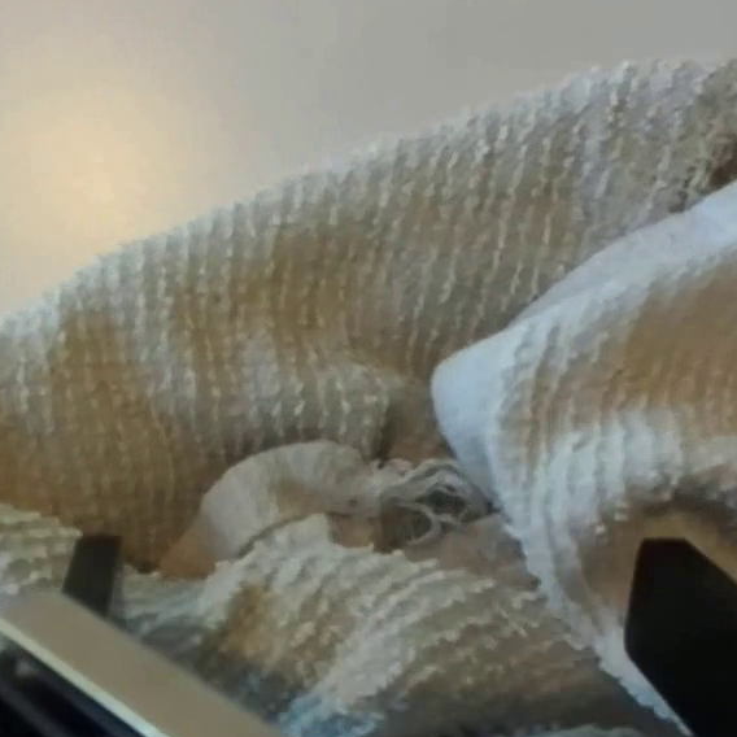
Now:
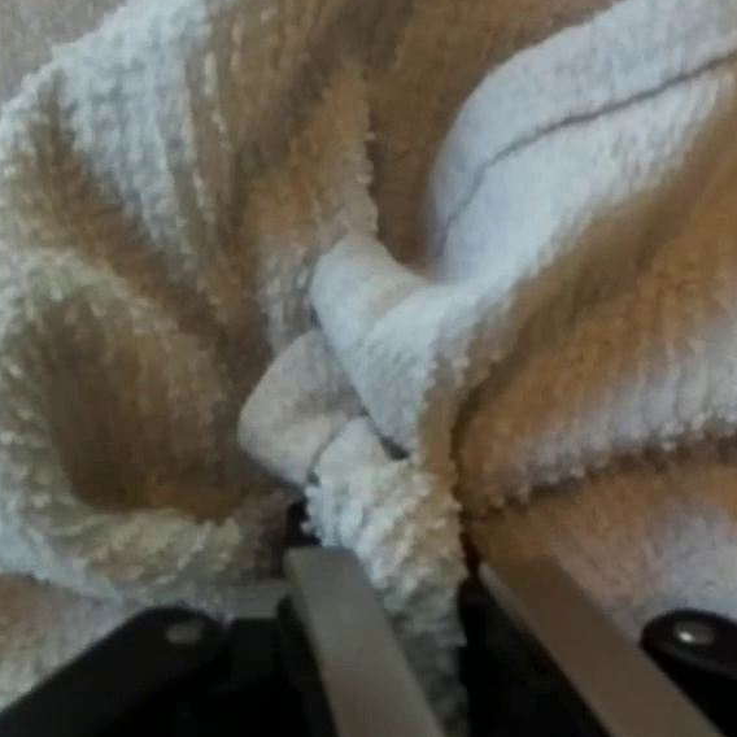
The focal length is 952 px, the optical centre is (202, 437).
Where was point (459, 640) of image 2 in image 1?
out of view
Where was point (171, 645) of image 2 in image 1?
on the gripper
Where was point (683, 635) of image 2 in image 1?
on the gripper
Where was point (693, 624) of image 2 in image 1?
on the gripper
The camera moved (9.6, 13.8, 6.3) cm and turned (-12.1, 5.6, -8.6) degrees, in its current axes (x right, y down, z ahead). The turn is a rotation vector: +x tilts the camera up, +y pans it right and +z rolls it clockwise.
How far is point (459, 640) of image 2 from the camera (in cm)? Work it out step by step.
In image 1: out of view, so can't triangulate
Depth ~ 12.2 cm
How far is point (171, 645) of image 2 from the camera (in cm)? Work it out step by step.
In image 1: it moves with the camera, so can't triangulate
Depth ~ 10.8 cm
